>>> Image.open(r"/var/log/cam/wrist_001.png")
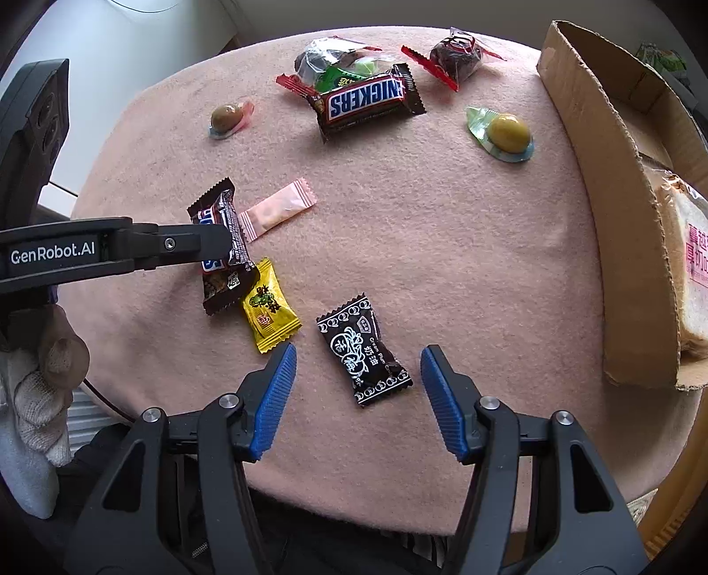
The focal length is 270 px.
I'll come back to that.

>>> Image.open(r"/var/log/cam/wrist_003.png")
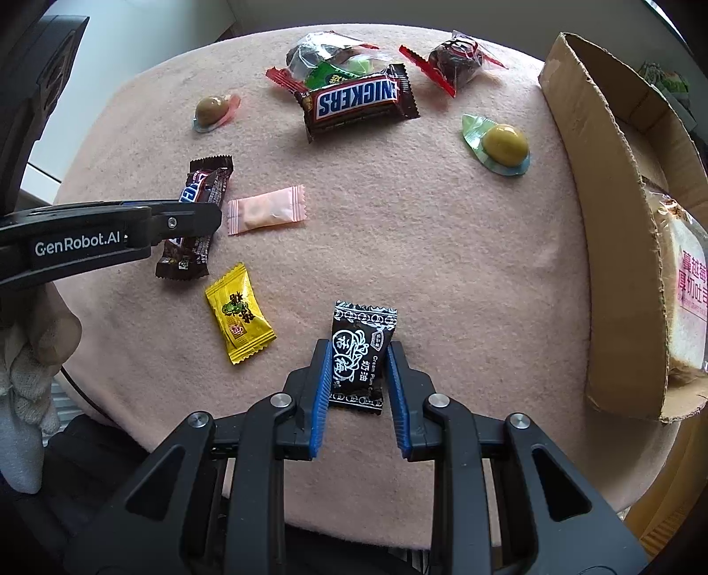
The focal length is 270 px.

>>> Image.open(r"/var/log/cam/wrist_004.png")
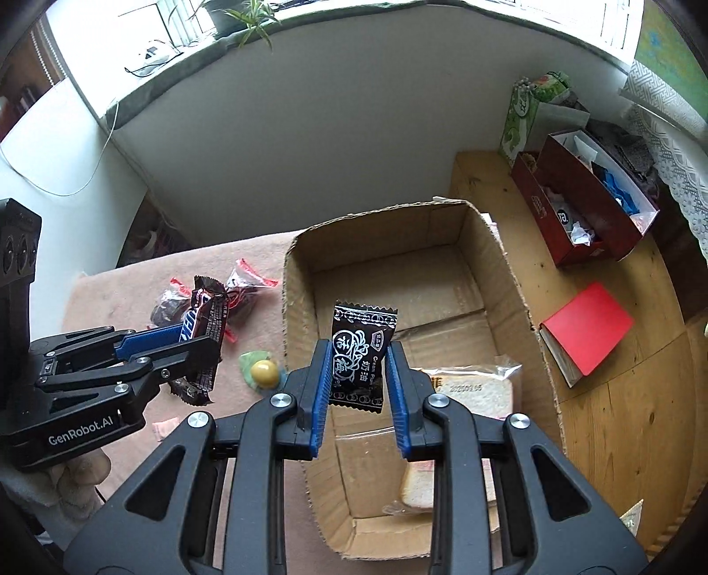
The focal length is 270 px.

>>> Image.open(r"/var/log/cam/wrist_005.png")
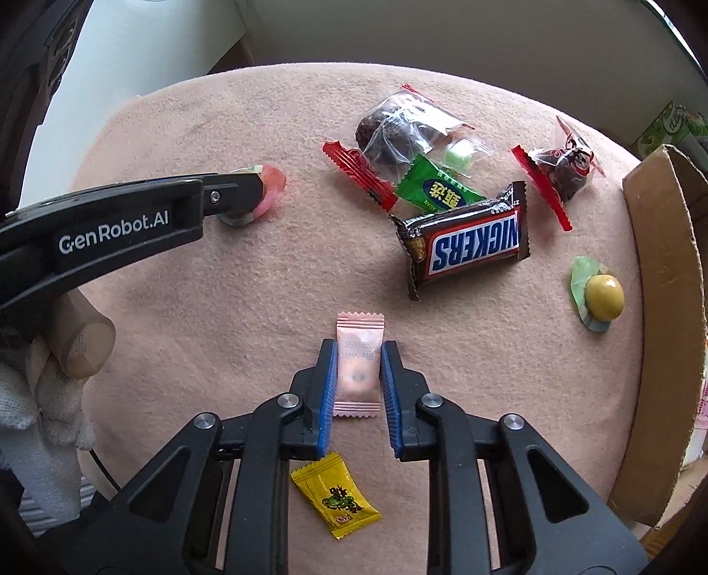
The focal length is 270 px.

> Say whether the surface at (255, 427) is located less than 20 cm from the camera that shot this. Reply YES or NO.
YES.
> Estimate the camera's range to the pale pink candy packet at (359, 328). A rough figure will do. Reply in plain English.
That's 12 cm.
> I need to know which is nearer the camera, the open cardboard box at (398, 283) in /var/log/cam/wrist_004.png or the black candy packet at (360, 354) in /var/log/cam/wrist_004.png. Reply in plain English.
The nearer one is the black candy packet.
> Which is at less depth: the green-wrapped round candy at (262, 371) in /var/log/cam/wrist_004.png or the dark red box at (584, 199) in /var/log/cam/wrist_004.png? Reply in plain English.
The green-wrapped round candy is closer to the camera.
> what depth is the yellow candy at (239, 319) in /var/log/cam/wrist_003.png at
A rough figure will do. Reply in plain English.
Around 13 cm.
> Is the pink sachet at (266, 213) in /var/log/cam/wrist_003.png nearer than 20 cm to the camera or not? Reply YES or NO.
YES.
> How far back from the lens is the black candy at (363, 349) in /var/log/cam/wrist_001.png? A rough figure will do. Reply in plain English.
Depth: 13 cm.
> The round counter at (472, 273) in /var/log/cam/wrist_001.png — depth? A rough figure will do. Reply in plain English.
It's roughly 13 cm from the lens.
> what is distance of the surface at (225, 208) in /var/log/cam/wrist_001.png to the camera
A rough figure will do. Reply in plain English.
Roughly 15 cm from the viewpoint.
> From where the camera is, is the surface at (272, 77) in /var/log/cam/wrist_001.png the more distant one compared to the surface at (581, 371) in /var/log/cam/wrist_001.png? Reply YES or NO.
YES.
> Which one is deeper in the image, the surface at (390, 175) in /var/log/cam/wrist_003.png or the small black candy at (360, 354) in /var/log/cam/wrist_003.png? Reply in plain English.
the surface at (390, 175) in /var/log/cam/wrist_003.png
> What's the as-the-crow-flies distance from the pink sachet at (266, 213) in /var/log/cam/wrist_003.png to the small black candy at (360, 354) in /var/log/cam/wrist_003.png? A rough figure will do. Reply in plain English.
Somewhere around 9 cm.
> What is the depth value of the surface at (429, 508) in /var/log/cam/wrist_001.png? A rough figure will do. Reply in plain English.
The surface at (429, 508) in /var/log/cam/wrist_001.png sits about 11 cm away.
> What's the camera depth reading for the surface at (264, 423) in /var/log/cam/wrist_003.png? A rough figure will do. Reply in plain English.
Looks like 7 cm.
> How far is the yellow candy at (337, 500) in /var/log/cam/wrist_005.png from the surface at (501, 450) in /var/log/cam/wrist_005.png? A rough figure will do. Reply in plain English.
About 8 cm, straight-line.
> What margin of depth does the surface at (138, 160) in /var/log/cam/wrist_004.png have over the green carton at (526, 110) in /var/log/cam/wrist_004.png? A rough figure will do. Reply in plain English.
I'd say 9 cm.
